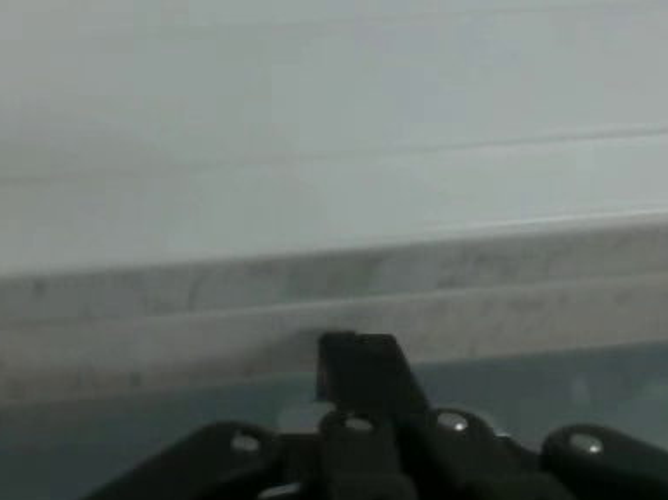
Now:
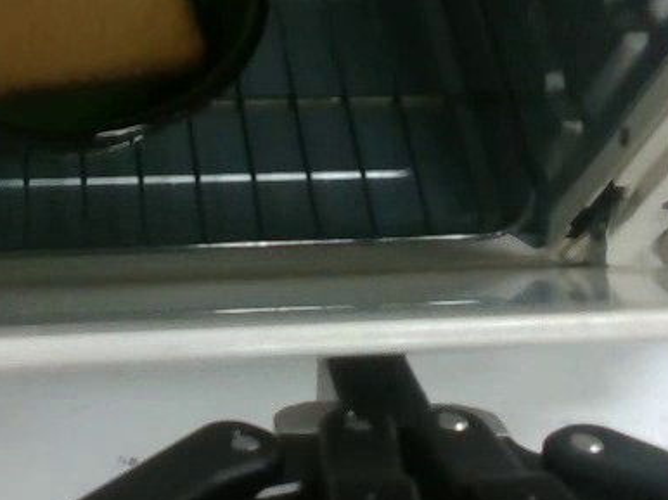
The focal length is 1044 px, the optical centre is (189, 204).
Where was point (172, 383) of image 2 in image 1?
out of view
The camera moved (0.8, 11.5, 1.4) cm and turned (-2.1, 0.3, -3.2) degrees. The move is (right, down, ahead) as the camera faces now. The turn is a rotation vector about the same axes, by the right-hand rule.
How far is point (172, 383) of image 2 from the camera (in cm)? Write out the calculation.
In image 1: out of view, so can't triangulate
Depth by eye ≈ 41.6 cm
